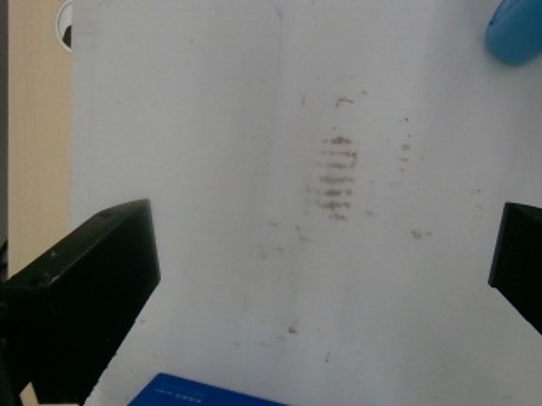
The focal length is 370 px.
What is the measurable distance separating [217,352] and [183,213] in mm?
142

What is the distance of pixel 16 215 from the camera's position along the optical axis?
0.421 m

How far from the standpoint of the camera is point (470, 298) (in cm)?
30.6

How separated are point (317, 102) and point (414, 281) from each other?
17.7 centimetres

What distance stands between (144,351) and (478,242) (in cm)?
33.8

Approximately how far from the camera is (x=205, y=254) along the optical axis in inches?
13.98

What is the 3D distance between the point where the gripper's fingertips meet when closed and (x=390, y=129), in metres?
0.219

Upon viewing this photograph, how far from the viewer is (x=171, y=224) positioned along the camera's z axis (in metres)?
0.359

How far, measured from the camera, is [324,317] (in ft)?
1.105

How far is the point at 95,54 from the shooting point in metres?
0.353

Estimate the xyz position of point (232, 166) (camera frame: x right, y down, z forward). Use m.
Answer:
(-0.034, -0.033, 0.338)

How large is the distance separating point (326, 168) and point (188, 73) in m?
0.151

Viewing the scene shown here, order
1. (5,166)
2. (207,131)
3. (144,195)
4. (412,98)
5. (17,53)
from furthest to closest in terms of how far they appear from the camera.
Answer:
1. (5,166)
2. (17,53)
3. (144,195)
4. (207,131)
5. (412,98)

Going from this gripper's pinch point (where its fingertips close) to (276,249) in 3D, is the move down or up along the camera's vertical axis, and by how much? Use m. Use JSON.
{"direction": "down", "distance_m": 0.035}

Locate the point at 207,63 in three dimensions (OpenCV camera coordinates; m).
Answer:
(-0.056, -0.125, 0.330)

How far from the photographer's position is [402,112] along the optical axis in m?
0.299

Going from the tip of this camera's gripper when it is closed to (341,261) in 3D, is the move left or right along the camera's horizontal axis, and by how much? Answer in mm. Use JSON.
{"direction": "right", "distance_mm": 49}

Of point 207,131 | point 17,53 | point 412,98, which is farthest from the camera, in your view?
point 17,53

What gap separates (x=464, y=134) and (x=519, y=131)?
41mm

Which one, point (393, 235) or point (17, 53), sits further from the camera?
point (17, 53)

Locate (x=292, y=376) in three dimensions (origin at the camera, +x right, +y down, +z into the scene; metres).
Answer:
(0.021, 0.167, 0.352)

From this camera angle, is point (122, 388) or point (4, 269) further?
point (4, 269)

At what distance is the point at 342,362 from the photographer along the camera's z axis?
0.339 metres

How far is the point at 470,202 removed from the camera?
29.7 cm

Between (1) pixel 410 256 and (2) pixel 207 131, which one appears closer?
(1) pixel 410 256

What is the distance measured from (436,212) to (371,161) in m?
0.069

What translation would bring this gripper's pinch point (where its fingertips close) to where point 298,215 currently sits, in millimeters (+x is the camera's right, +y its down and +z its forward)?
(11, 4, 217)
